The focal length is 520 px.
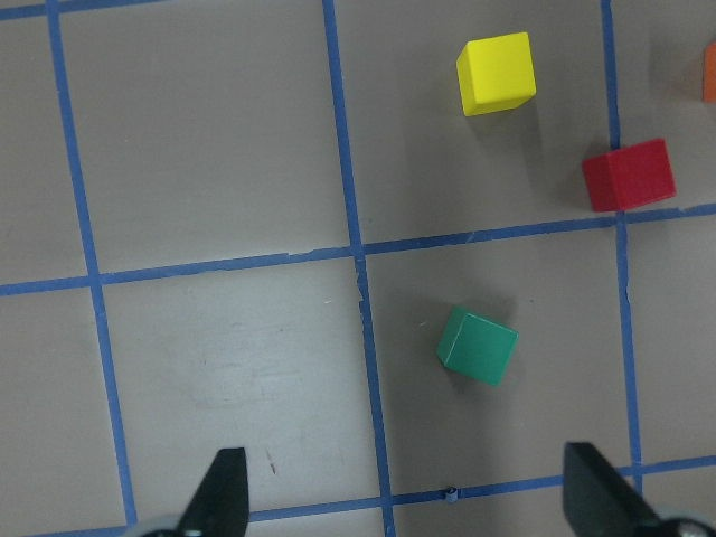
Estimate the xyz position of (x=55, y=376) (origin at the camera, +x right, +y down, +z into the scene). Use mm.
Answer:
(-278, 97, 472)

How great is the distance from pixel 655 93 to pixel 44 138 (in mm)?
544

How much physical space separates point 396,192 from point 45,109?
0.317 metres

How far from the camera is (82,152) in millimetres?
456

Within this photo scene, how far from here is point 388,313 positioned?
47.4 centimetres

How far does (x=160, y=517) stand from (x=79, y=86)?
0.398 m

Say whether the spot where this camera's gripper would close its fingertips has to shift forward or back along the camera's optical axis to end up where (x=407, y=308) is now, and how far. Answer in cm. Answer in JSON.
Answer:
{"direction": "forward", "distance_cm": 31.4}

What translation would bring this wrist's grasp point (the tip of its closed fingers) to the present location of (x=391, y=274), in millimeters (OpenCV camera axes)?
(15, -54, 311)

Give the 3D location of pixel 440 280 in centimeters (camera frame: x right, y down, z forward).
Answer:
(7.2, 0.9, 47.3)

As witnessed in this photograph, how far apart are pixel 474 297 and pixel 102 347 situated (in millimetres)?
342

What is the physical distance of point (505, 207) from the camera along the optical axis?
0.469 meters

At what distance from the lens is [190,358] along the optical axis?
1.553 ft

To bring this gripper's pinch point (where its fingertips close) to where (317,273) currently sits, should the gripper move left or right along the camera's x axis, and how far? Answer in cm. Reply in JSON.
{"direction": "left", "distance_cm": 5.2}

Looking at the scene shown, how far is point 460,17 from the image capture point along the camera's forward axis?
17.88 inches

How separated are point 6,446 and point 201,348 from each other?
0.205 metres

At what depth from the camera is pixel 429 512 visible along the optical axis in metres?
0.491

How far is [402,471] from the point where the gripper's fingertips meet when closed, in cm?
35.3

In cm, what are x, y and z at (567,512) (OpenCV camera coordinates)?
(5.7, 6.7, 14.3)

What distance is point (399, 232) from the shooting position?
46.9cm

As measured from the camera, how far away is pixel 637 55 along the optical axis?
0.461 meters

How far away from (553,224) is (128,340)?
40.0 centimetres

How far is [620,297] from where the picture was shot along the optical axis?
0.479 m
